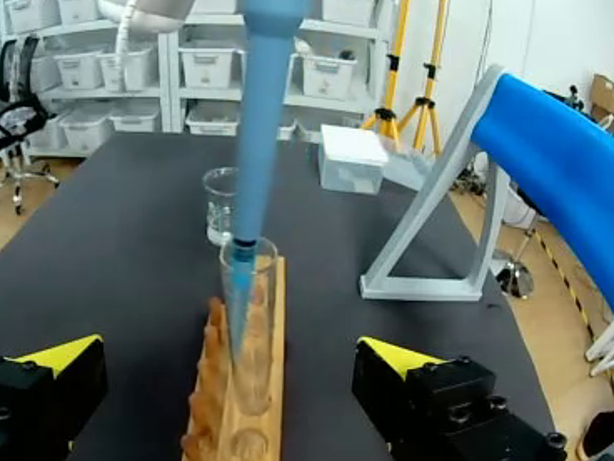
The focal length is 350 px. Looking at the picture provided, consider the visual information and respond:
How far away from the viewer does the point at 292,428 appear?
10.33 inches

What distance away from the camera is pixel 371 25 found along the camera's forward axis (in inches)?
65.39

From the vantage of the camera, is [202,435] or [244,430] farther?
[202,435]

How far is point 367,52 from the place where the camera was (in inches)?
79.90

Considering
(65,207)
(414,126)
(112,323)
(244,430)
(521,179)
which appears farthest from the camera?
(414,126)

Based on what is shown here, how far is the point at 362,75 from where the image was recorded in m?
2.108

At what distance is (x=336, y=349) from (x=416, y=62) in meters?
2.239

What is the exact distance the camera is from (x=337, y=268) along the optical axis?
432mm

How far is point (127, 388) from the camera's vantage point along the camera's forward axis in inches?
10.18

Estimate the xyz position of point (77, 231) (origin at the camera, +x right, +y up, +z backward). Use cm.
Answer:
(-30.9, -0.3, -40.6)

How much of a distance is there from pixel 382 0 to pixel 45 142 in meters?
2.327

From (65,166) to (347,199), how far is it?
2183 millimetres

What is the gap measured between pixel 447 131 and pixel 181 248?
241.8 cm

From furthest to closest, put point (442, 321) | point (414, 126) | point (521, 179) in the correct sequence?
1. point (414, 126)
2. point (442, 321)
3. point (521, 179)

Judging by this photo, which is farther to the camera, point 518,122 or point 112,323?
point 112,323

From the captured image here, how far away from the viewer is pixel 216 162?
2.006 ft

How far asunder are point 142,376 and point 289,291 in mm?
183

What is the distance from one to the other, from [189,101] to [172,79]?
247 millimetres

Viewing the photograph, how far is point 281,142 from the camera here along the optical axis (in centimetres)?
71.6

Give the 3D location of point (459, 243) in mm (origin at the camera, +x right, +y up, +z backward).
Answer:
(239, -20, -511)

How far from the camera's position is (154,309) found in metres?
0.335

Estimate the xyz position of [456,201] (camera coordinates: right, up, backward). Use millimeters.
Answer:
(1045, 189, -2285)

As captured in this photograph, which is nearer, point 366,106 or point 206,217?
point 206,217
